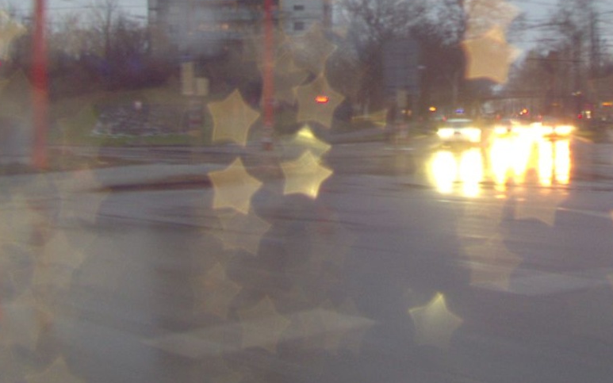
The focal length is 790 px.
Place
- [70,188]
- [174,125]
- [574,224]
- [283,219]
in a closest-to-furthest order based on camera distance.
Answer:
[574,224] → [283,219] → [70,188] → [174,125]

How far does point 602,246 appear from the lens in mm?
8689

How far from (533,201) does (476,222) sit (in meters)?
2.89

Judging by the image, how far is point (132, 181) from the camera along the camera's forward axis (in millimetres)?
20194

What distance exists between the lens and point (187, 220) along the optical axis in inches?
455

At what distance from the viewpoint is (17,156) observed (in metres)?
26.6

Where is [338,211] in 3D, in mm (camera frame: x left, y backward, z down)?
(-494, -12615, 289)

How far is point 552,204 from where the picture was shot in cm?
1309

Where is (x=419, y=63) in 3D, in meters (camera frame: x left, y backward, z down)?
(-7.00, -48.90, -7.71)

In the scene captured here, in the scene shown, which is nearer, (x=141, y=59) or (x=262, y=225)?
(x=262, y=225)

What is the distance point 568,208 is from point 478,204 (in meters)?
1.43

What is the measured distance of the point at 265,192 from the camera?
51.9ft

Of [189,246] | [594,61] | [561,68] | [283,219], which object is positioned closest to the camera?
[283,219]

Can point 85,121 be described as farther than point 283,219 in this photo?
Yes

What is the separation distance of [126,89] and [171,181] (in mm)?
56628

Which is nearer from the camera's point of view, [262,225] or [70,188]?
[262,225]

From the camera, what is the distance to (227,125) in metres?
67.7

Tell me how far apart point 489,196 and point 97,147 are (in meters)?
45.1

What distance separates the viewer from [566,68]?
2913 inches

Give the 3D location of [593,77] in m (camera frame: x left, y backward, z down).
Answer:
(-20.29, -55.68, -7.86)

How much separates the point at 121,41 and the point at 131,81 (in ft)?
21.2

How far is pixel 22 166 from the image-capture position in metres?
26.7

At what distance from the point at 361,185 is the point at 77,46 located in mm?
67082
